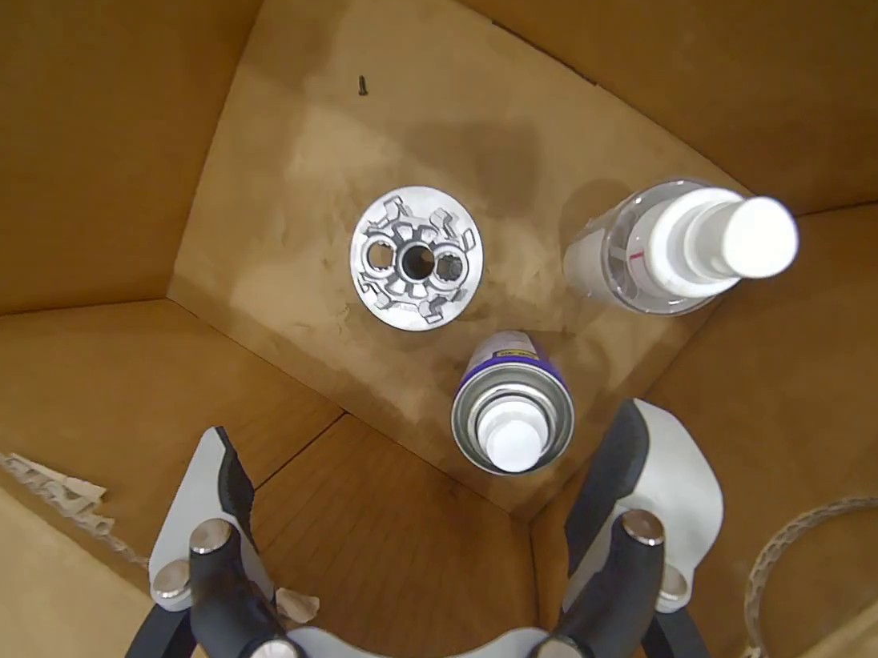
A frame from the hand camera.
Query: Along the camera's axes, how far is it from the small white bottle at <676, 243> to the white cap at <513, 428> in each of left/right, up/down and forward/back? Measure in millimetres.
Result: left by 31 mm, down by 50 mm and forward by 43 mm
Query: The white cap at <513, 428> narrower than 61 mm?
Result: yes
